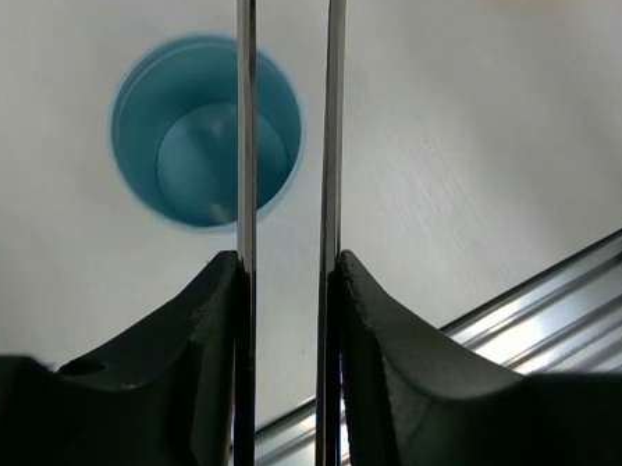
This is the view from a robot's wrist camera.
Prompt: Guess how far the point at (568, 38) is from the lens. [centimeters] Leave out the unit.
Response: 46.5

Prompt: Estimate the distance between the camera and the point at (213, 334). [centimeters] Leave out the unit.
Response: 9.3

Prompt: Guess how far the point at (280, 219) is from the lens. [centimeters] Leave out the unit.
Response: 43.8

